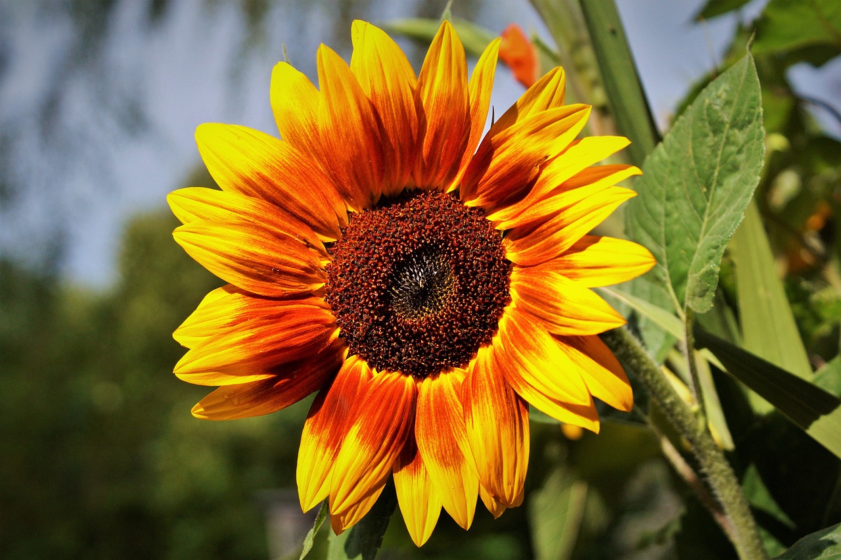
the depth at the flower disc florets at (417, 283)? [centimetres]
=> 29.0
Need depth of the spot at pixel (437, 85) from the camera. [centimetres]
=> 25.8
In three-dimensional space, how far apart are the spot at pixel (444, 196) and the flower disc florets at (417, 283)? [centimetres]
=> 3.1
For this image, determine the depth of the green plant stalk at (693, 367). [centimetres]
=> 26.5
